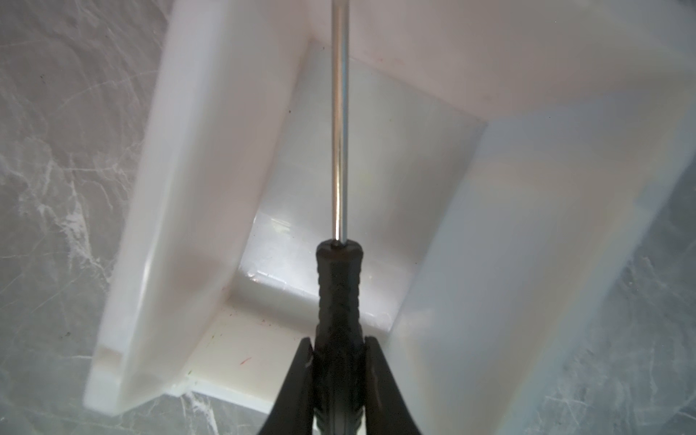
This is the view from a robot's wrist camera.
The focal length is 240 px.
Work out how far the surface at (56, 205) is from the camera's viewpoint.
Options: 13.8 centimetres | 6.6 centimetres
13.8 centimetres
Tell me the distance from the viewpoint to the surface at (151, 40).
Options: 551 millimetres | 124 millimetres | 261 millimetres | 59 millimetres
124 millimetres
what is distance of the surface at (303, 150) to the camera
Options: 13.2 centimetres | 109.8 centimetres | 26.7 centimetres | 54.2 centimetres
13.2 centimetres
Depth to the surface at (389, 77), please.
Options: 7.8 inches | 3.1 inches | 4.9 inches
4.9 inches
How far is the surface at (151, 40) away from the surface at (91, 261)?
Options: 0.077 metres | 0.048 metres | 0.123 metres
0.123 metres
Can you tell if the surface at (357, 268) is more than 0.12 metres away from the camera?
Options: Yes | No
No
